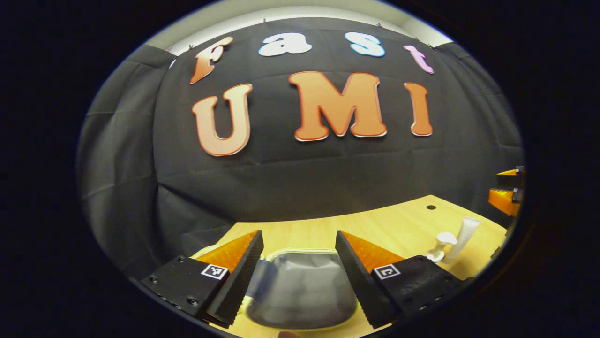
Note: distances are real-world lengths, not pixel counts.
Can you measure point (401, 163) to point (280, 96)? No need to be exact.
63 cm
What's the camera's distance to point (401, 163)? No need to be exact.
60 cm
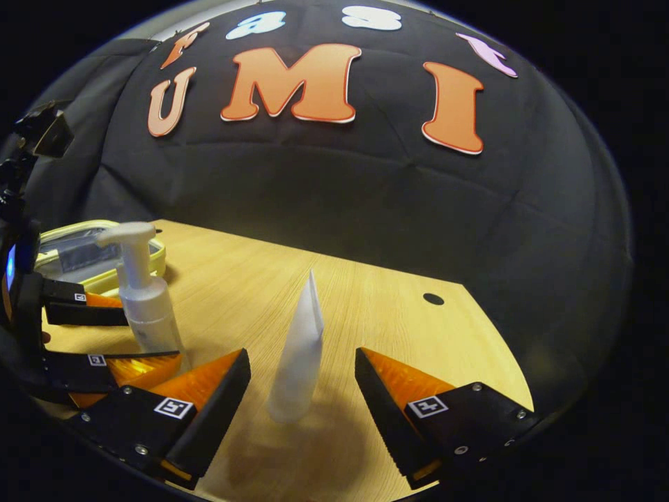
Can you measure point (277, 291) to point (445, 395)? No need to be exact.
35 cm
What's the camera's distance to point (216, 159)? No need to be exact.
53 cm
